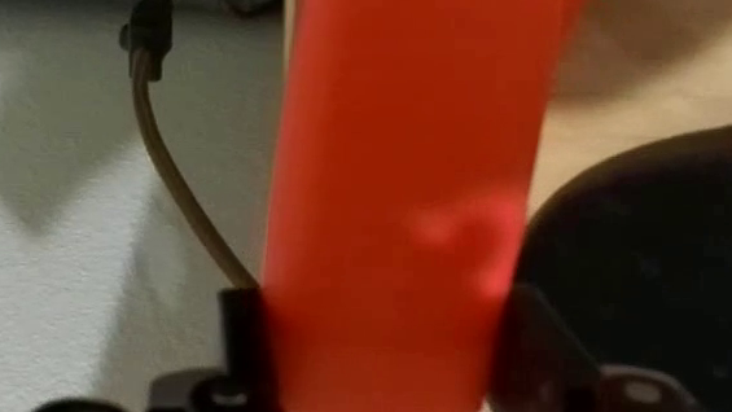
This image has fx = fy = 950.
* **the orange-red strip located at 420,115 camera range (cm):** 14.7
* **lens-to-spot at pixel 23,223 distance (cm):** 67.5
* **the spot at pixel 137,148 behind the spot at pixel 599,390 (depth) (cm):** 61.0
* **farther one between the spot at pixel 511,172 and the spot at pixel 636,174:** spot at pixel 636,174
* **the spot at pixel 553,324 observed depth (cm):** 15.6
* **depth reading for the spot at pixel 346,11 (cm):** 14.0
